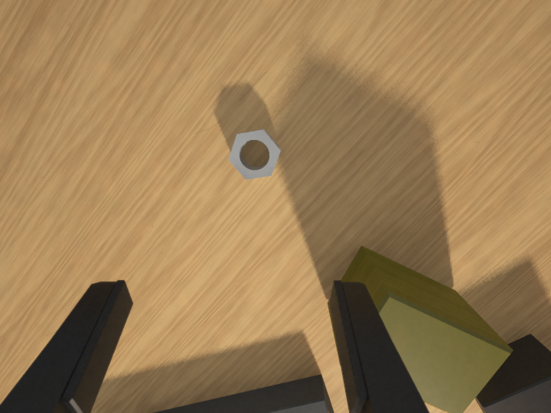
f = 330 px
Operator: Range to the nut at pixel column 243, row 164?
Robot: Approx. 7.4 inches.
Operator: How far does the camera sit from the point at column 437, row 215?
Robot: Approx. 8.0 inches.
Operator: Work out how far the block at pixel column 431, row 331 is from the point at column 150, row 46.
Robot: Approx. 8.2 inches.
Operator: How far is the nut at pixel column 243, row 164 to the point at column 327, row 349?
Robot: Approx. 5.5 inches.
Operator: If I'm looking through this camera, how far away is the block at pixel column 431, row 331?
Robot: Approx. 6.1 inches.
